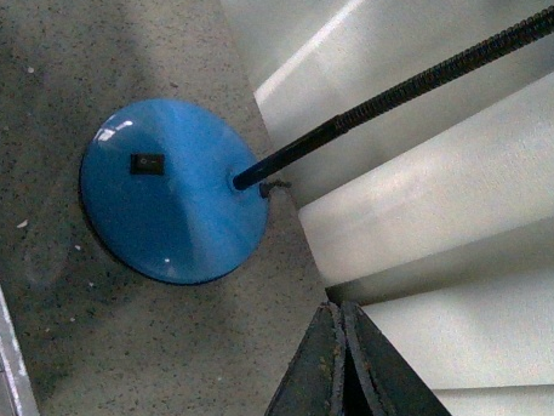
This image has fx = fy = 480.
Where along the depth axis is the blue-based gooseneck desk lamp at [171, 217], counting from the camera?
A: 19.8 centimetres
B: 32.3 centimetres
B
Where along the depth axis is point [187, 97], counting from the camera?
A: 39.3 centimetres
B: 19.0 centimetres
A
Where along the depth axis is point [200, 227], counting from the camera?
A: 3.6 centimetres
B: 7.5 centimetres
C: 33.3 centimetres
D: 15.8 centimetres
C
Where along the depth axis is point [506, 312], counting from the camera?
A: 28.3 centimetres
B: 60.0 centimetres
A
Where along the depth axis is point [466, 62], counting from the camera?
A: 41.3 centimetres
B: 21.1 centimetres
B
Where along the depth axis is point [92, 414], counting from the camera?
A: 39.5 centimetres
B: 19.5 centimetres
C: 27.7 centimetres
C
